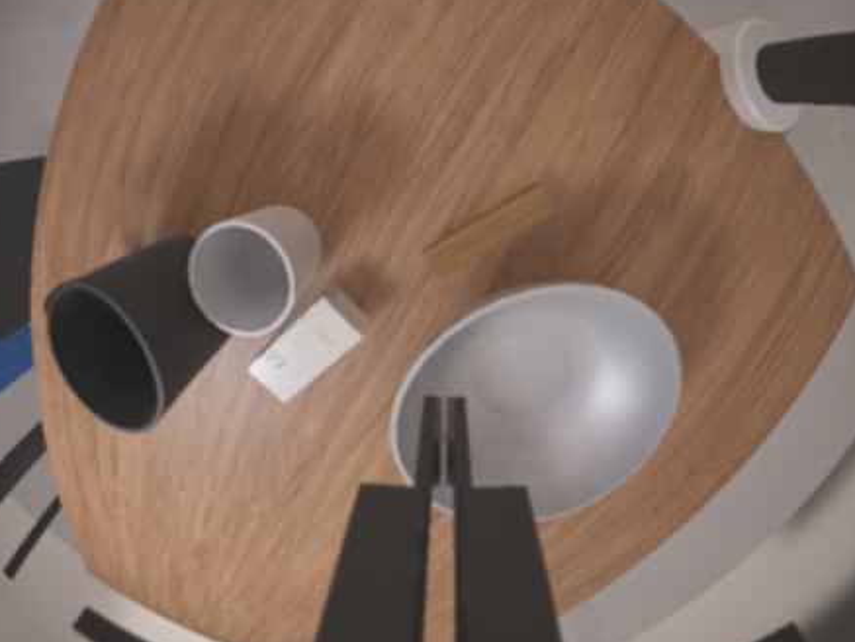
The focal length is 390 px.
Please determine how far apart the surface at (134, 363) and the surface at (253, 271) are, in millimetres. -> 113 mm
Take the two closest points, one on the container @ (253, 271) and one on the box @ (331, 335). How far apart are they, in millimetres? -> 10 mm
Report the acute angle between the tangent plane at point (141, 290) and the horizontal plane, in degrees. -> 90°
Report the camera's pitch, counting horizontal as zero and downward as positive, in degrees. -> 65°
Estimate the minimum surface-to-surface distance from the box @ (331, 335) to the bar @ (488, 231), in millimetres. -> 55 mm
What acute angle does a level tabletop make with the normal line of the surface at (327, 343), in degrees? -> 90°
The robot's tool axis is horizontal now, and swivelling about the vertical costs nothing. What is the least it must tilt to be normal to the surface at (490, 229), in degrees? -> 89°
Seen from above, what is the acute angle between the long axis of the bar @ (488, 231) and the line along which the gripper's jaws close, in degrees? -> 32°
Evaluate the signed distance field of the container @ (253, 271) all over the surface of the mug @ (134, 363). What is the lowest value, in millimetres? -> 13 mm
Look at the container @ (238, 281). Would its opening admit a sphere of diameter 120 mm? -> no
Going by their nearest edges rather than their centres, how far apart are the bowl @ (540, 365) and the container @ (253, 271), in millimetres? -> 68 mm
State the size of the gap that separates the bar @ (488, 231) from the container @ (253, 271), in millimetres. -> 63 mm
